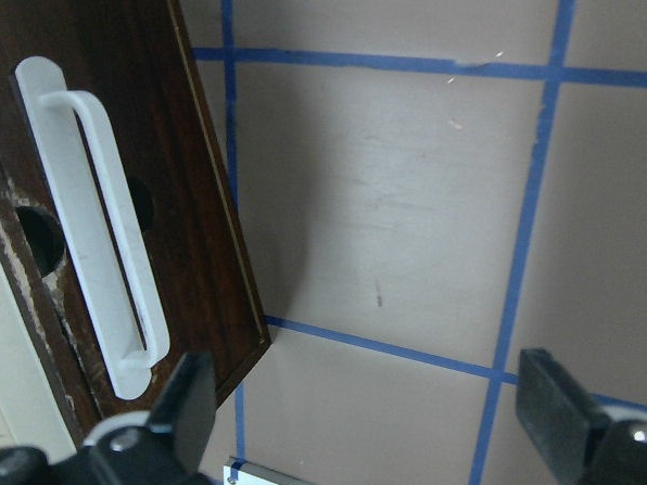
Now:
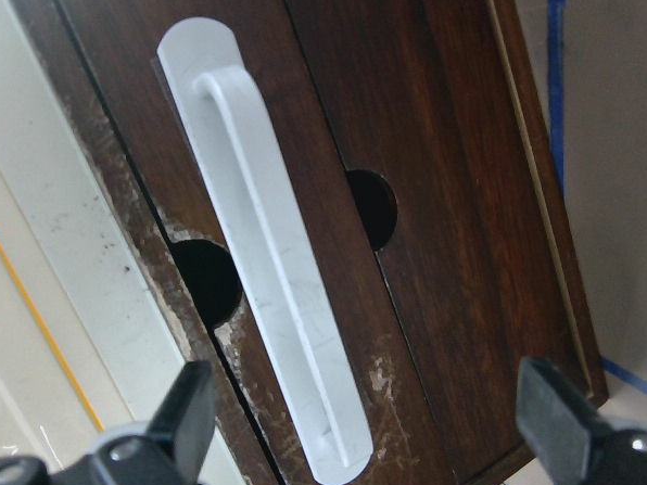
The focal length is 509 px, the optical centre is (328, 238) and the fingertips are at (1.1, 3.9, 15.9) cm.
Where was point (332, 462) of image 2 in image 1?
[129, 380]
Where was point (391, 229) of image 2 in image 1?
[151, 220]
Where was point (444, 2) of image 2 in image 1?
[171, 86]
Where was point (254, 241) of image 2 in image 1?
[80, 210]
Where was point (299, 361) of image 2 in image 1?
[107, 302]
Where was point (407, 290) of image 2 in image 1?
[163, 261]
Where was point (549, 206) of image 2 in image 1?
[231, 217]
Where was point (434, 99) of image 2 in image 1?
[170, 142]
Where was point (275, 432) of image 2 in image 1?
[87, 359]
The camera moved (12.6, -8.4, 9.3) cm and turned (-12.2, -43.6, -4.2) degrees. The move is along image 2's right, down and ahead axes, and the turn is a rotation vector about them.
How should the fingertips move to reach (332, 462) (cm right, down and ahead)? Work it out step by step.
Match in image 1: (129, 380)
Lens distortion: small
Without the rotation = (129, 380) rotated by (12.2, 43.6, 4.2) degrees = (532, 264)
Parallax in x = 532 - 332 = 200 px
Pixels from centre = 532 - 328 = 204 px
Depth = (focal length × move right - pixels from centre × move ahead) / parallax = (509 × 12.6 - 204 × 9.3) / 200 = (6413.4 - 1897.2) / 200 = 4516.2 / 200 = 22.6 cm
Right of the camera = (x - centre x) × depth / focal length = (332 - 328) × 22.6 / 509 = 0.2 cm
Down from the camera = (y - centre y) × depth / focal length = (462 - 238) × 22.6 / 509 = 9.9 cm
From the fingertips = (right, down, depth) - fingertips = (0.2, 9.9, 22.6) - (1.1, 3.9, 15.9) = (-0.9, 6.0, 6.7) cm
If I closed now, would that point be between the fingertips? no
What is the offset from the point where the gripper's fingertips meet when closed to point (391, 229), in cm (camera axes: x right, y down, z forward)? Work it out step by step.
Match in image 1: (151, 220)
Lens distortion: small
Without the rotation = (151, 220) rotated by (12.2, 43.6, 4.2) degrees = (568, 102)
Parallax in x = 568 - 391 = 177 px
Pixels from centre = 568 - 328 = 240 px
Depth = (focal length × move right - pixels from centre × move ahead) / parallax = (509 × 12.6 - 240 × 9.3) / 177 = (6413.4 - 2232) / 177 = 4181.4 / 177 = 23.6 cm
Right of the camera = (x - centre x) × depth / focal length = (391 - 328) × 23.6 / 509 = 2.9 cm
Down from the camera = (y - centre y) × depth / focal length = (229 - 238) × 23.6 / 509 = -0.4 cm
From the fingertips = (right, down, depth) - fingertips = (2.9, -0.4, 23.6) - (1.1, 3.9, 15.9) = (1.8, -4.3, 7.7) cm
If I closed now, would that point be between the fingertips? no
